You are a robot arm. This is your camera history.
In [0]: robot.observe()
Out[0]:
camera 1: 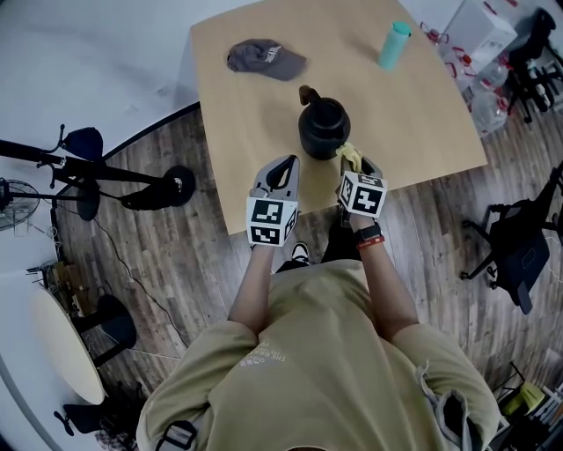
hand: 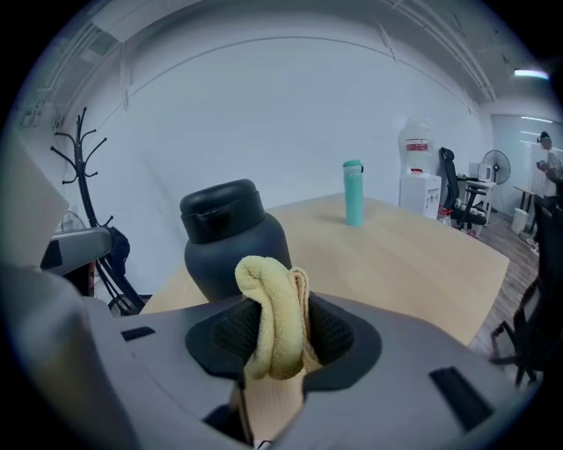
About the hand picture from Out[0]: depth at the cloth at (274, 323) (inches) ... 3.1
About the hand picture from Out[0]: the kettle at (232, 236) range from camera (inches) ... 4.8
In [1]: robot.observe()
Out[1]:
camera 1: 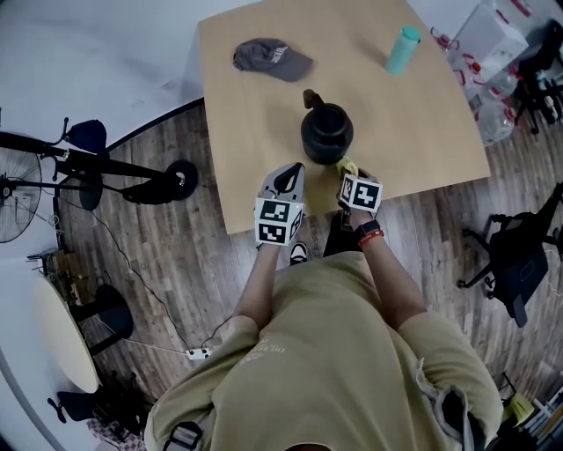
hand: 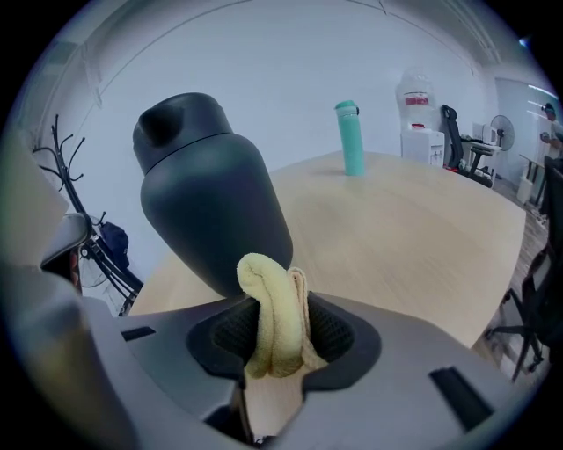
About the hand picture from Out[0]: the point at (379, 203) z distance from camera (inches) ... 24.9
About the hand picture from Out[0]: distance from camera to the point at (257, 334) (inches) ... 3.2
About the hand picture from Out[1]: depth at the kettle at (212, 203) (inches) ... 3.3
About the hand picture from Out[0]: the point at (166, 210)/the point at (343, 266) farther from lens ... point at (166, 210)
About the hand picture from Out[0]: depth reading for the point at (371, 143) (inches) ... 35.6
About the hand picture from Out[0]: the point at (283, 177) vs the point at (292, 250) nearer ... point at (292, 250)
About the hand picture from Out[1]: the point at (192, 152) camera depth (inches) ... 2.9
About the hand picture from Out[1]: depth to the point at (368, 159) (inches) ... 20.7
